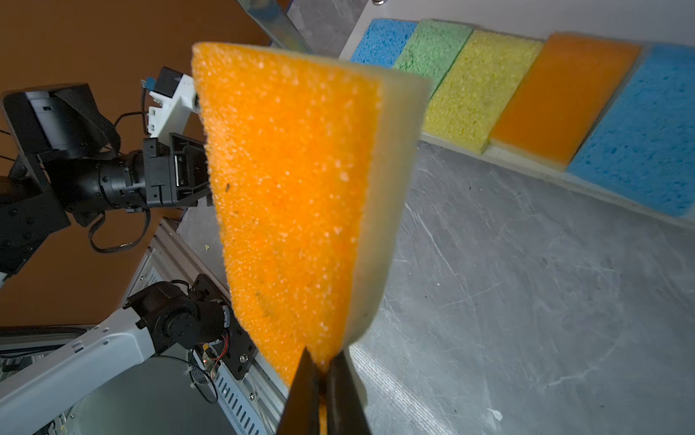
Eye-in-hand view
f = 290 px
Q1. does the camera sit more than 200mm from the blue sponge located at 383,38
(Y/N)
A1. Y.

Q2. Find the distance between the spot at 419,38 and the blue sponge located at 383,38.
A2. Best guess: 56mm.

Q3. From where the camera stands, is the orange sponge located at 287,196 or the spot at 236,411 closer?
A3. It looks like the orange sponge located at 287,196 is nearer.

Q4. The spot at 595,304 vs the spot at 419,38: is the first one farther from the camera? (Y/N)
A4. N.

